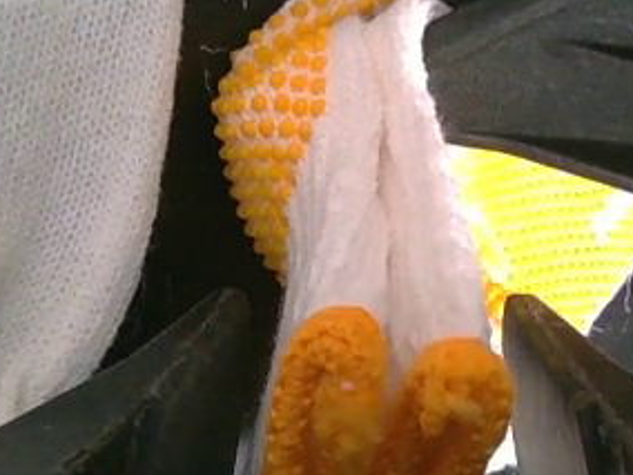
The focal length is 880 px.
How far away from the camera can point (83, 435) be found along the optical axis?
8.7cm

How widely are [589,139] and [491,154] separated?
0.065ft

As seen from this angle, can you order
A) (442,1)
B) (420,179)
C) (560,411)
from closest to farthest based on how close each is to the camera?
(560,411), (420,179), (442,1)

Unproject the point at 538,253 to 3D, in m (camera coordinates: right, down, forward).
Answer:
(0.044, 0.003, 0.173)

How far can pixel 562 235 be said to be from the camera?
6.91 inches

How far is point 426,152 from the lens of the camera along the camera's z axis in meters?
0.124

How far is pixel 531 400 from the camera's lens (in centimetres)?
11.9

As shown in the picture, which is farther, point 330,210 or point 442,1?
point 442,1

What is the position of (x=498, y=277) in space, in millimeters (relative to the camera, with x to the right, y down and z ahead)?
(35, 8, 167)

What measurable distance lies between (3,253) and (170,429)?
45mm

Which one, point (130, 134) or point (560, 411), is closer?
point (560, 411)

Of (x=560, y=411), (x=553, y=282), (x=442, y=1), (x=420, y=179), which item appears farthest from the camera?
(x=553, y=282)

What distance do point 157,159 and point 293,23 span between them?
34 millimetres

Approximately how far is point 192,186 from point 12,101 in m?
0.040

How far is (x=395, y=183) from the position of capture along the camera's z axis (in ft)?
0.405

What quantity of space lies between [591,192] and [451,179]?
0.067 m

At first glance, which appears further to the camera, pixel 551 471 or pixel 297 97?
pixel 297 97

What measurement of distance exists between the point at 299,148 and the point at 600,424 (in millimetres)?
69

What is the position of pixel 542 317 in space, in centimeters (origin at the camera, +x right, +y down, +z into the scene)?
(3.3, 1.2, 12.7)

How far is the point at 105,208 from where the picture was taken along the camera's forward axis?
0.135 metres

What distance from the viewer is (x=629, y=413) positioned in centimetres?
8.9

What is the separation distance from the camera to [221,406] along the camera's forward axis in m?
0.124

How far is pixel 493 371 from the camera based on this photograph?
0.328ft
